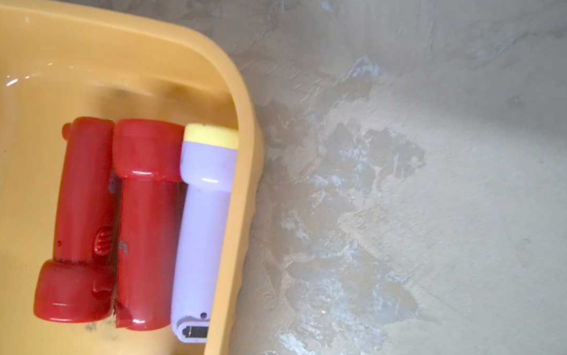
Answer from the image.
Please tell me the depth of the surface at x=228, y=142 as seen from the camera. It's 19.7 centimeters away.
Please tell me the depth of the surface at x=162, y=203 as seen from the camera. It's 21.9 centimeters away.
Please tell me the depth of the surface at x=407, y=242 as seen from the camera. It's 21.4 centimeters away.
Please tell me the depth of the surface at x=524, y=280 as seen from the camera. It's 19.6 centimeters away.
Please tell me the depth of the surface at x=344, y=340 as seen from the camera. It's 21.8 centimeters away.
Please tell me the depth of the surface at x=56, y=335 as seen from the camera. It's 27.2 centimeters away.
